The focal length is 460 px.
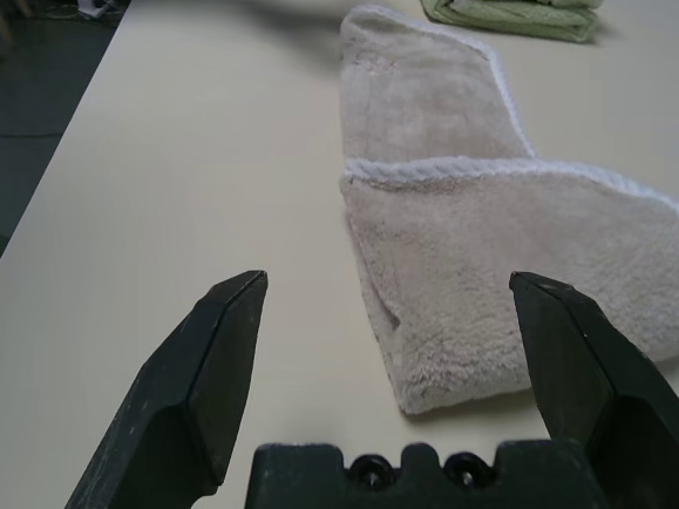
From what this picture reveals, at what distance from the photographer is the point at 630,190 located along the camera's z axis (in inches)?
8.47

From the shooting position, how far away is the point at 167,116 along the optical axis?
0.289 metres

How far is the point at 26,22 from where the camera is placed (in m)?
1.768

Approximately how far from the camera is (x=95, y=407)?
164mm

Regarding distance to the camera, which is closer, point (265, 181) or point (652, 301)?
point (652, 301)

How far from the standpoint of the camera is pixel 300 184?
10.18 inches

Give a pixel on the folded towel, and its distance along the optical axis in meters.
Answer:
(496,260), 0.199 meters

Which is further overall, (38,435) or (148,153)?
(148,153)

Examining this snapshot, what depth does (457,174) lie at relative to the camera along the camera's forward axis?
0.775 ft

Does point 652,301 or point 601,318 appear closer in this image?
point 601,318

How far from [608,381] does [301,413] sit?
116 millimetres

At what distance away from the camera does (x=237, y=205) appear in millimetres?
242

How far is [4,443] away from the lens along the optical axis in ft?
0.503

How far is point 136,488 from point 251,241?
0.539 ft

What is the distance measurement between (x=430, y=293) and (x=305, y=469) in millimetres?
136

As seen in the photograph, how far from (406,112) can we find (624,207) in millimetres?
156

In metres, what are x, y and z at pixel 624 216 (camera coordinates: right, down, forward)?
(0.127, -0.017, 0.206)

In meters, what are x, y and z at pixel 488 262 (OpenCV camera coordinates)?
(0.064, 0.003, 0.198)
